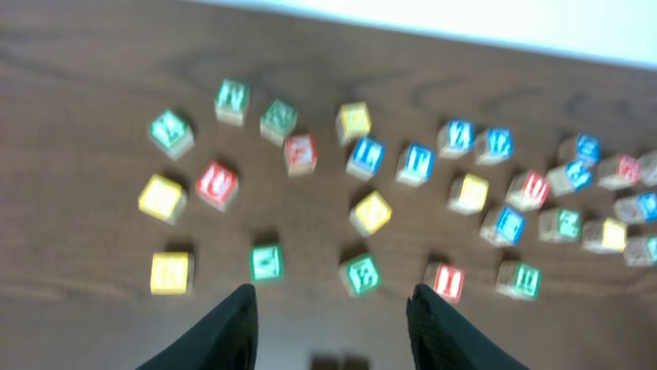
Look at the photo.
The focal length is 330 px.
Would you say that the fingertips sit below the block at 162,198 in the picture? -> yes
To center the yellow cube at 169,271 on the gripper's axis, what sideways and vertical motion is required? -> left 145 mm, then down 130 mm
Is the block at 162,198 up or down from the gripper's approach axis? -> down
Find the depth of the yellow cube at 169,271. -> 300 mm
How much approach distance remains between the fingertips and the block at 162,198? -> 205 mm
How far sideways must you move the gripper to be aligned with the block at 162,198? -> left 159 mm
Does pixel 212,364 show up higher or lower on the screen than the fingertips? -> lower
